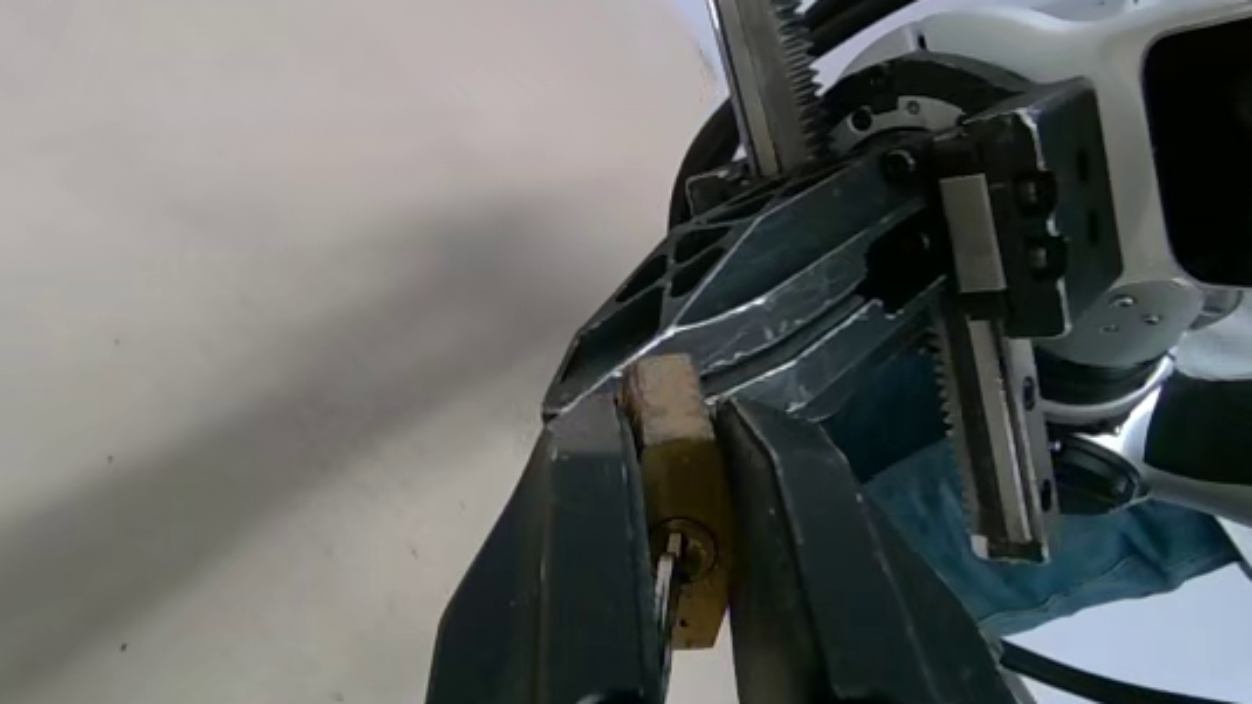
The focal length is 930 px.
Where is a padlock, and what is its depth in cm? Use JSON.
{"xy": [679, 504], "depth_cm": 9.0}
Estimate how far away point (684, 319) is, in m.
0.116
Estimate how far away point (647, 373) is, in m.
0.104
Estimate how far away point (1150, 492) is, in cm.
33.2
